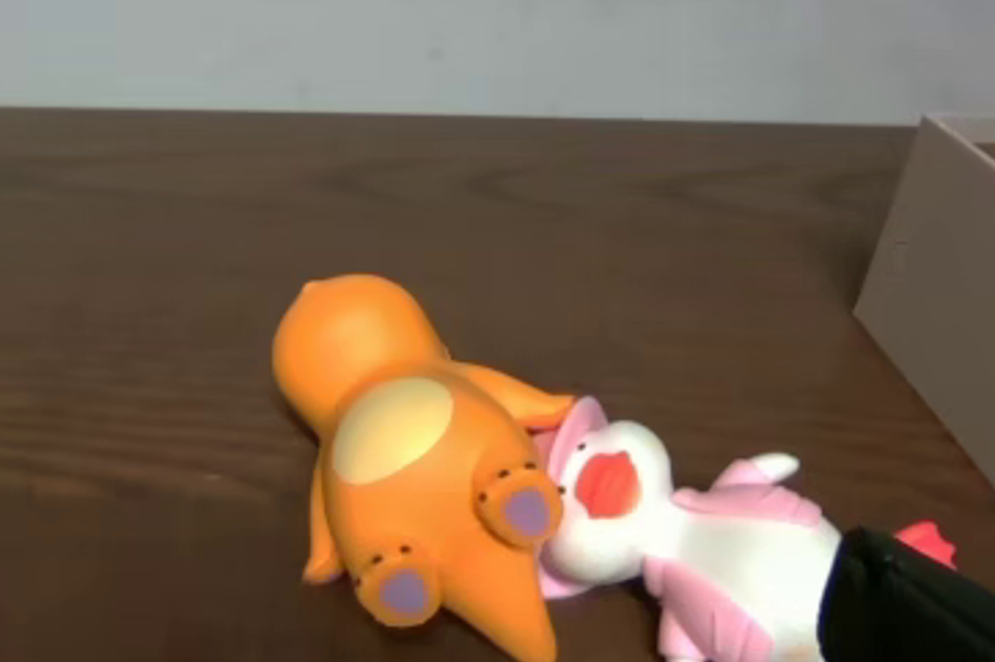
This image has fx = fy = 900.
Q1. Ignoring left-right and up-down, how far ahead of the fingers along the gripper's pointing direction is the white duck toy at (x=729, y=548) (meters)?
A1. 0.123 m

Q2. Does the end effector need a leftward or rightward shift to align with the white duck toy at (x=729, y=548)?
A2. right

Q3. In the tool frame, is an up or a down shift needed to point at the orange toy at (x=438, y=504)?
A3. down

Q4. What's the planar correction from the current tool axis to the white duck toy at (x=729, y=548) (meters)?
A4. right by 0.099 m, down by 0.115 m

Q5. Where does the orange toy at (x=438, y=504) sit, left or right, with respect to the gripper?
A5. right

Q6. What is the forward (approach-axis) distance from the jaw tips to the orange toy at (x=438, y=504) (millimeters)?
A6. 120 mm

